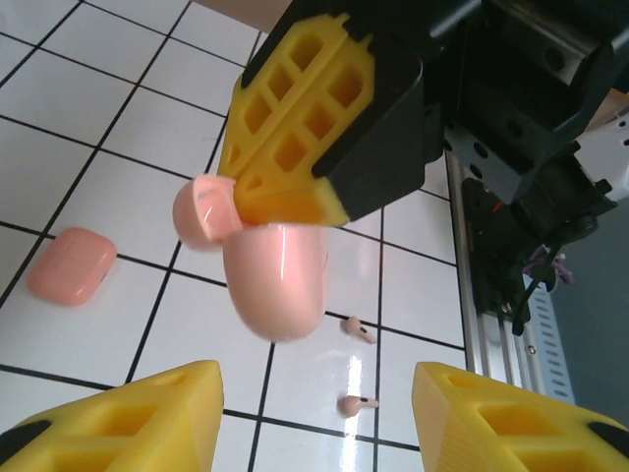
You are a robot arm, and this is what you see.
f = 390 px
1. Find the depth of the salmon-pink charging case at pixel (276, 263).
96mm from the camera.
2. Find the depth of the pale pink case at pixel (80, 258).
288mm from the camera.
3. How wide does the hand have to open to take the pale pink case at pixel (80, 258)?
Probably around 45mm.
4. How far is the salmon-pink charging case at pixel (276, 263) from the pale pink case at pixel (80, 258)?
I get 254mm.
